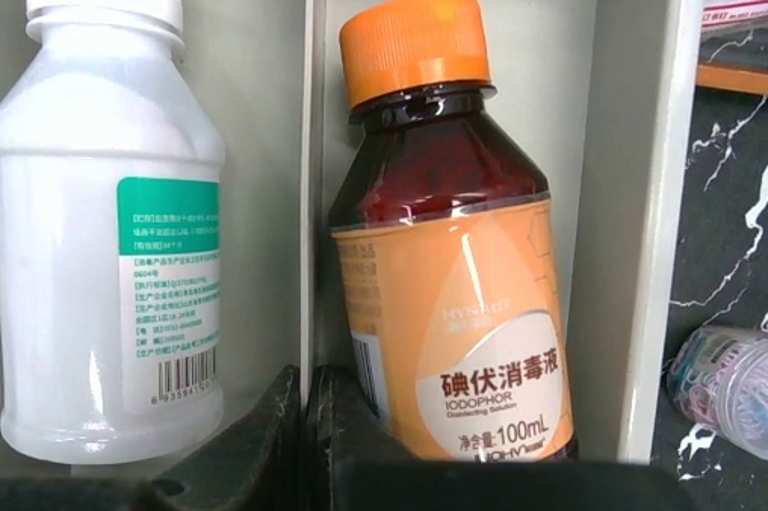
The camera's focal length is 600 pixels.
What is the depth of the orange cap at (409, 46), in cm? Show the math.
Actual span: about 2.7 cm
Opposite edges: (342, 58), (485, 33)
Span in the image = sqrt((485 - 342)^2 + (58 - 33)^2) = 145 px
Distance = focal length * actual span / span in the image = 600 * 2.7 / 145 = 11.2 cm
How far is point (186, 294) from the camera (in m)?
0.114
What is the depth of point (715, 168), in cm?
31.0
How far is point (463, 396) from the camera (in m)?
0.110
